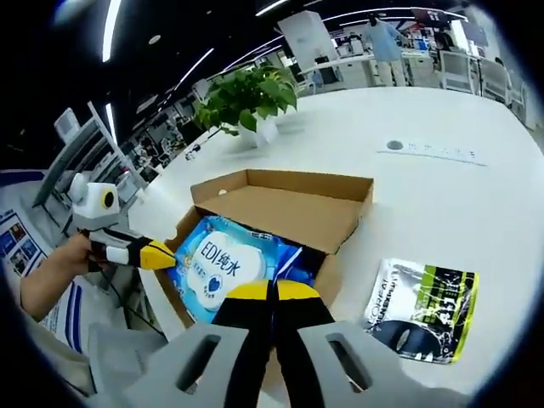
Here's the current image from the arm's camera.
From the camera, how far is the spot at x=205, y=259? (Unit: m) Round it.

Roughly 0.17 m

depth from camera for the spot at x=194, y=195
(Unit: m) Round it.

Roughly 0.34 m

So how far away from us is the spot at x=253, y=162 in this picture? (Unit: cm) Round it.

Roughly 57 cm

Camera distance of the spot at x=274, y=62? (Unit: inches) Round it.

Roughly 185 in

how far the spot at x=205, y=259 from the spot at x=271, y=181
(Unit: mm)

Roughly 245 mm

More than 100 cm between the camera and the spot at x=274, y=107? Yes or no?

No

